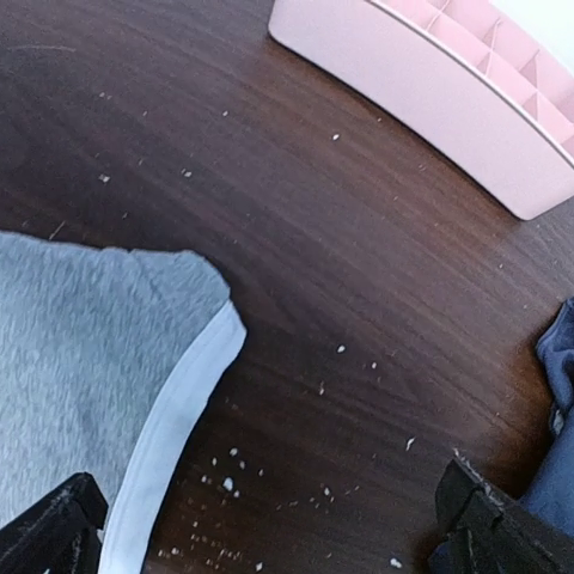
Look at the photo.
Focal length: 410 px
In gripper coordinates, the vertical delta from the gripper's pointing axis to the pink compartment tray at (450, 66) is 132 mm up.
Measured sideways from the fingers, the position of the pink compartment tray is 124 mm right.
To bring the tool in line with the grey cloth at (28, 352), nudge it left.
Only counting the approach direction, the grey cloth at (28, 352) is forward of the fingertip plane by 69 mm.
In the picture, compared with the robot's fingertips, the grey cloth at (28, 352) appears higher.
